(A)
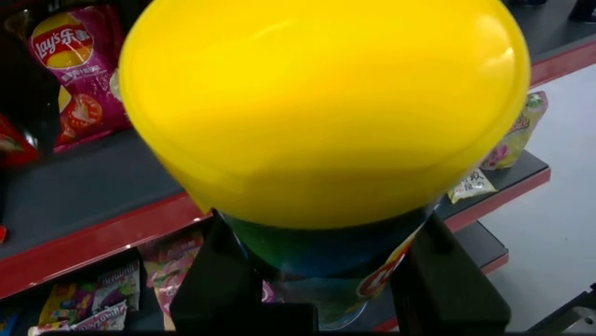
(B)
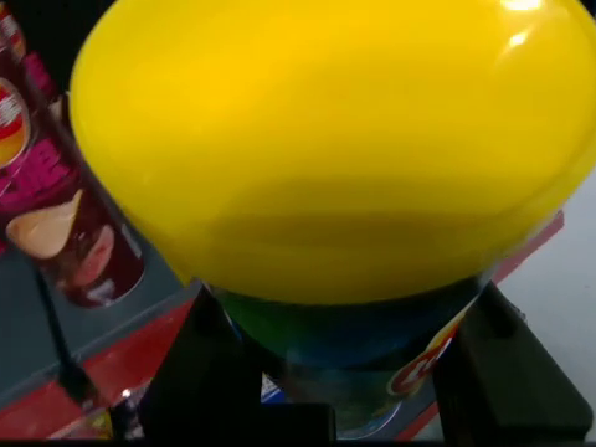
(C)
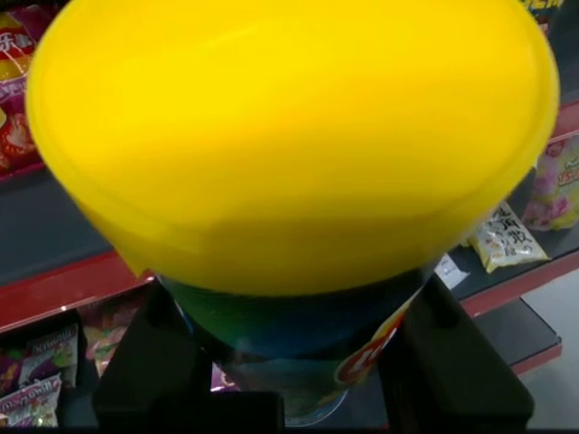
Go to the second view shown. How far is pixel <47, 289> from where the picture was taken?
32.6 cm
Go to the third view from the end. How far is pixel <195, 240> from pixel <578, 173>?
179.0 cm
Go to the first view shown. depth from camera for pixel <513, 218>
131.4 cm
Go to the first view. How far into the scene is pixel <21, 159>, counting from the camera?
41.9 cm
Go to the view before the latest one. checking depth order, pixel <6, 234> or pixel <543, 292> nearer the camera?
pixel <6, 234>
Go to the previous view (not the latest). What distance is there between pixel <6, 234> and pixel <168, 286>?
10.9 cm
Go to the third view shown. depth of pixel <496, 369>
7.0 cm
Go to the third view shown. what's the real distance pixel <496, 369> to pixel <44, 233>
39.2 cm
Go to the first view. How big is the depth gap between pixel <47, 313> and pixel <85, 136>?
25.5 cm
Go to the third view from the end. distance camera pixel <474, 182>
80.4 cm
